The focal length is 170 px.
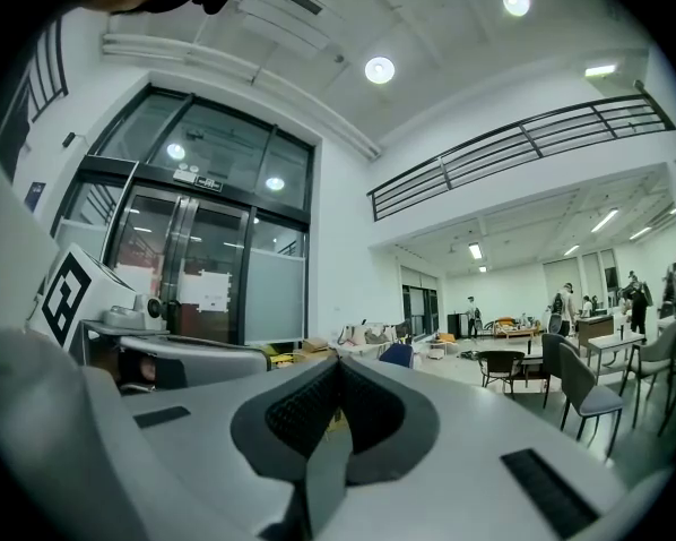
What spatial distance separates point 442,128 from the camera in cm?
250.3

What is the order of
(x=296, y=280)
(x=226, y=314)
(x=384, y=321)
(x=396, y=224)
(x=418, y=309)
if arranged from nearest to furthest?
(x=226, y=314) → (x=296, y=280) → (x=396, y=224) → (x=384, y=321) → (x=418, y=309)

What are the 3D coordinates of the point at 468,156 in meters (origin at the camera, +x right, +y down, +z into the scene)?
(2.213, -1.936, 2.147)

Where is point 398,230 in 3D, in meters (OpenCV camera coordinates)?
(1.086, -0.722, 2.925)

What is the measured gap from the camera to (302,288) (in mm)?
2641

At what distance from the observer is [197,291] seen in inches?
64.36

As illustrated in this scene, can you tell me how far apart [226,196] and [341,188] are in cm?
207.0

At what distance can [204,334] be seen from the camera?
1.613 m

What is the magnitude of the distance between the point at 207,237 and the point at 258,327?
1.326 metres

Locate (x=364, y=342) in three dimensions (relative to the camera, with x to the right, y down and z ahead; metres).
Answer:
(0.339, 0.921, 2.076)

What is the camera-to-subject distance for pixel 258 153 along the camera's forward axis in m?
2.481

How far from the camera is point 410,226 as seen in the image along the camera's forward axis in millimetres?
2749

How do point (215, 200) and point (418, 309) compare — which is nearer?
point (215, 200)

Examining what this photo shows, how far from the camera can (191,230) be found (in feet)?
5.420

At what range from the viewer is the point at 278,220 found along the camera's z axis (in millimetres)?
2542

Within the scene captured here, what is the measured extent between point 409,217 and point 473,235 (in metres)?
1.775

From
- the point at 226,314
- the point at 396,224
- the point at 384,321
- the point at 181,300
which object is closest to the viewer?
the point at 181,300

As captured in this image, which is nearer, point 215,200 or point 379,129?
point 215,200

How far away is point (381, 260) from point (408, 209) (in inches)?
49.01

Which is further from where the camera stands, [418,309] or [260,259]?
[418,309]

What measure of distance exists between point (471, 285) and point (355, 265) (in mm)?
5651

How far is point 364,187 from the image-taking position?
12.060ft

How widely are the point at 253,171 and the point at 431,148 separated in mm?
3305
